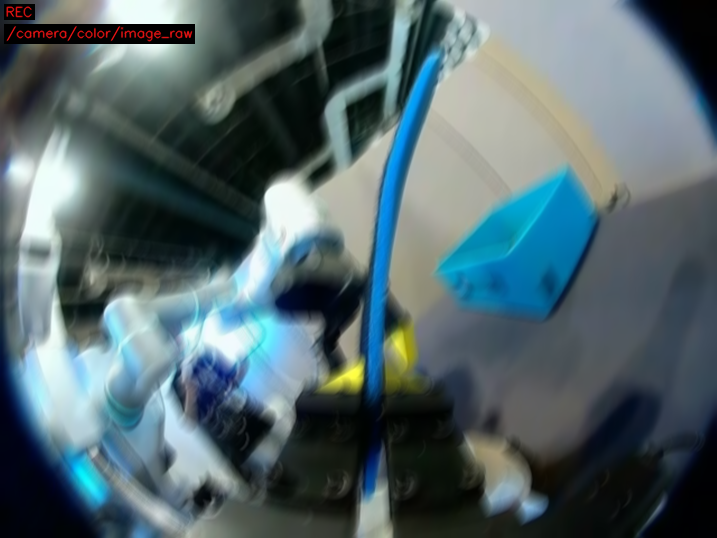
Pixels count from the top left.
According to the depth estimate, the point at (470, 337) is 0.49m from the camera.
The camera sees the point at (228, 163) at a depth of 3.94m.
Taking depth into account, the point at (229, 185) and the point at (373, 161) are 4.30m apart.
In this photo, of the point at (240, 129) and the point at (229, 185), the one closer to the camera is the point at (240, 129).
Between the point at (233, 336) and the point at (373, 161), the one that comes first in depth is the point at (233, 336).
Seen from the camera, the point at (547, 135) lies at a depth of 1.32m.
